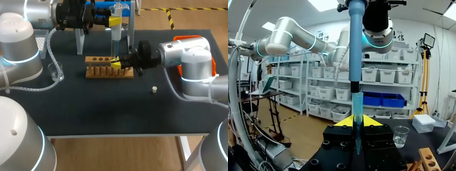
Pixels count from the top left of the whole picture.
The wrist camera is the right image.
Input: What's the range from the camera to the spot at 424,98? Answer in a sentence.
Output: The spot at 424,98 appears at a camera distance of 144.8 centimetres.
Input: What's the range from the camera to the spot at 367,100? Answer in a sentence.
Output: The spot at 367,100 appears at a camera distance of 172.9 centimetres.
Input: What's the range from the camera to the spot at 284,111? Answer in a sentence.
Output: The spot at 284,111 appears at a camera distance of 240.0 centimetres.
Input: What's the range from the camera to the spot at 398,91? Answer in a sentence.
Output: The spot at 398,91 appears at a camera distance of 203.6 centimetres.
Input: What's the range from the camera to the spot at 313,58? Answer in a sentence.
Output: The spot at 313,58 appears at a camera distance of 220.5 centimetres.
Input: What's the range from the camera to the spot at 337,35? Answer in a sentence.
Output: The spot at 337,35 appears at a camera distance of 250.2 centimetres.
